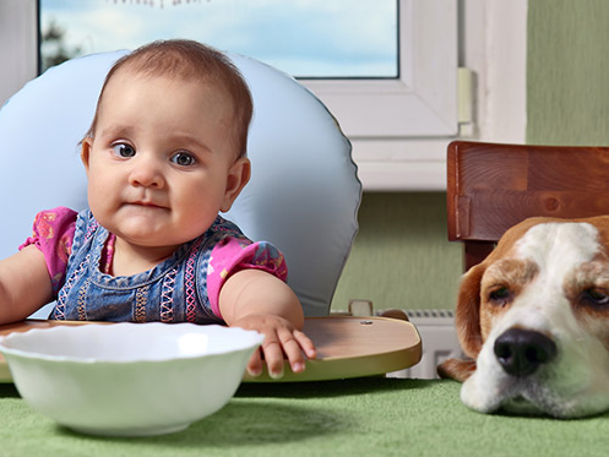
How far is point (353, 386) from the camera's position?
0.73m

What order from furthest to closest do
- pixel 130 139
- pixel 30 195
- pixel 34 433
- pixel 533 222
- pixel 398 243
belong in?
pixel 398 243
pixel 30 195
pixel 130 139
pixel 533 222
pixel 34 433

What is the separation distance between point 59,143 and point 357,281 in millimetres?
685

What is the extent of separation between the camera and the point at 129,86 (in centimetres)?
102

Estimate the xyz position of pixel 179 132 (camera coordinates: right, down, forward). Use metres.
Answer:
(-0.13, -0.10, 1.00)

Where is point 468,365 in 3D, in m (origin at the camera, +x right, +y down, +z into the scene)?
(0.13, 0.11, 0.75)

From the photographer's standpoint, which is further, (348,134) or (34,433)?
(348,134)

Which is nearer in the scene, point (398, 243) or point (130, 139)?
point (130, 139)

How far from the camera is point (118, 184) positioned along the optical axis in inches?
39.3

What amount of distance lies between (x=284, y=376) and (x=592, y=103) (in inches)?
46.1

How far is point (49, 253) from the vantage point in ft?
3.80

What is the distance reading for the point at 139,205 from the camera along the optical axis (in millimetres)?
1014

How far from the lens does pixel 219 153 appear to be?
104cm

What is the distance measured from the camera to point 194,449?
53 centimetres

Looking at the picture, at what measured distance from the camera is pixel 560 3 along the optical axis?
66.8 inches

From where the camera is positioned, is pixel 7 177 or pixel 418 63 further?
pixel 418 63

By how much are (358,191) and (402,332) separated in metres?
0.45

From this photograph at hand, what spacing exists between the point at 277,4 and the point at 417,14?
280 millimetres

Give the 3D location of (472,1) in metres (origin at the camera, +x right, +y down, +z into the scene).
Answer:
(0.33, -0.44, 1.89)

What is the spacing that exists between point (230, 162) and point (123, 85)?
5.6 inches

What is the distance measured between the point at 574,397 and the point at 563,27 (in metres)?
1.22

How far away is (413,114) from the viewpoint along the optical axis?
1.90m

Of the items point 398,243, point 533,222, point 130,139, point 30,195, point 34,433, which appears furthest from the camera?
point 398,243
